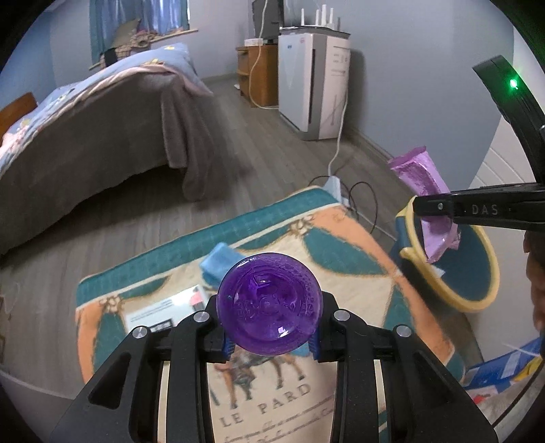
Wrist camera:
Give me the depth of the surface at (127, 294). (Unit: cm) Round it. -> 25cm, roughly.
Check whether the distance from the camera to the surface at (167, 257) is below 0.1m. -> No.
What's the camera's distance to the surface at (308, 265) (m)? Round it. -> I'd estimate 0.29m.
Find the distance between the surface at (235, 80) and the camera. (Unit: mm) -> I'd say 2314mm.
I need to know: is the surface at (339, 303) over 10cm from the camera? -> Yes.
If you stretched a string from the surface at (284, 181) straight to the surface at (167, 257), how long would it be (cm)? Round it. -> The distance is about 59cm.
